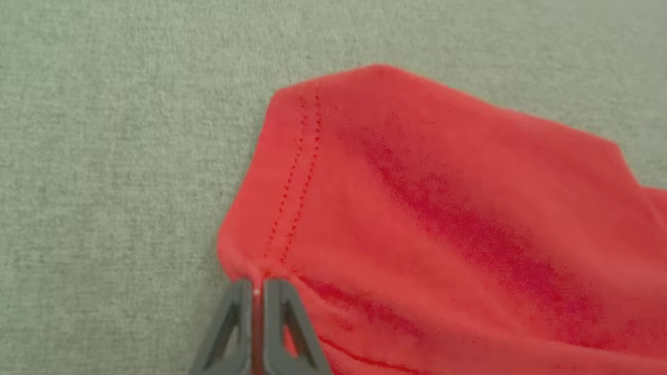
closer to camera: point (386,236) or point (629,73)? Point (386,236)
Is point (617,68) in front of point (14,231), as seen from the camera? Return a boolean. False
If I'm looking through this camera, how far away is point (364,299)? Roughly is fine. Say it as you would aloud. Twelve centimetres
